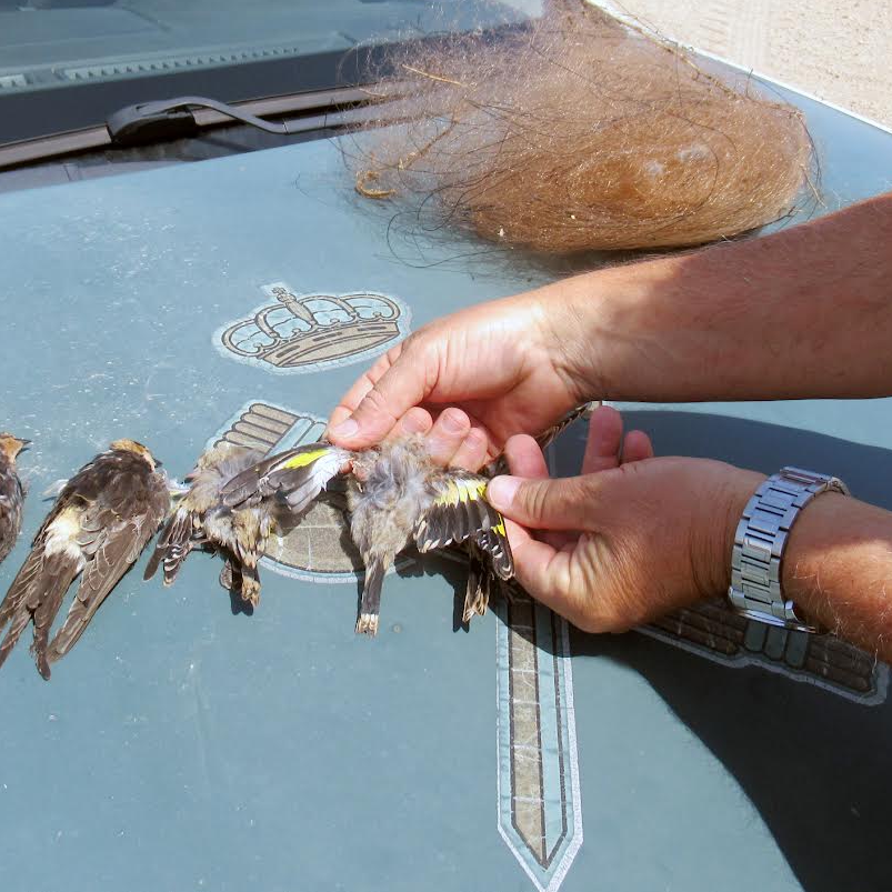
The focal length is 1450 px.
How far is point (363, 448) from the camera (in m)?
0.826
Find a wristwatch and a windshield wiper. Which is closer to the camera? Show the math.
Wristwatch: pixel (771, 544), depth ~ 69.8 cm
Windshield wiper: pixel (130, 132), depth ~ 111.5 cm
Compare the depths: 69.8 < 111.5
Closer: wristwatch
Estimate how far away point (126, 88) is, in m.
1.138
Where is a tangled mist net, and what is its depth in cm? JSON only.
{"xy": [580, 139], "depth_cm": 105.5}
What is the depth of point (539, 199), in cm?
104.8
